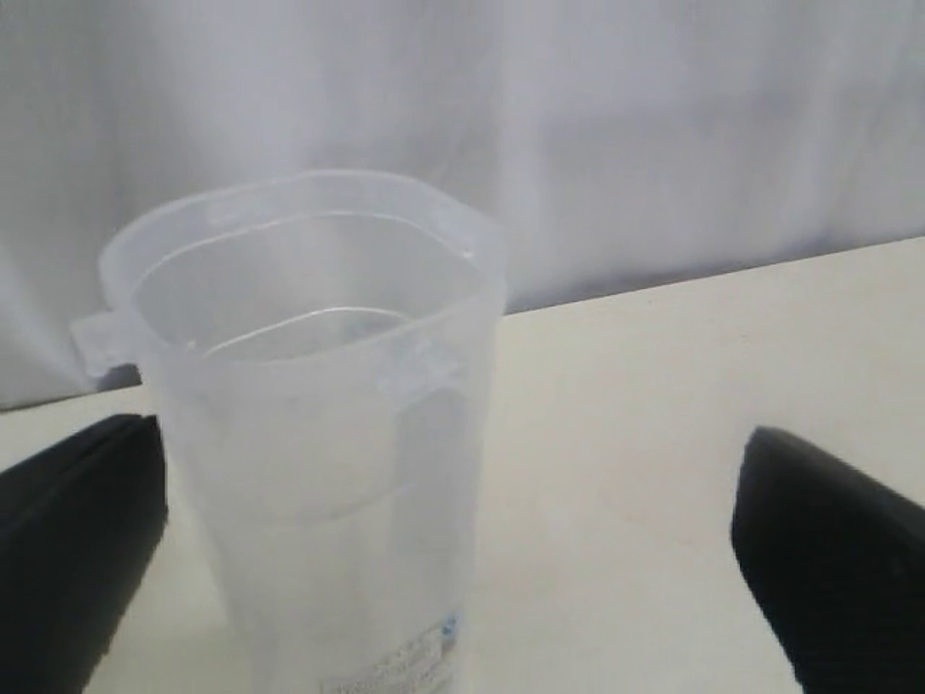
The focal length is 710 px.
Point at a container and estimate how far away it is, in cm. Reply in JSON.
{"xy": [312, 434], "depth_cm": 12.4}
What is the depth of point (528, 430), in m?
0.349
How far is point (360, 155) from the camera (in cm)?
35.0
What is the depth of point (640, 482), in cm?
32.1
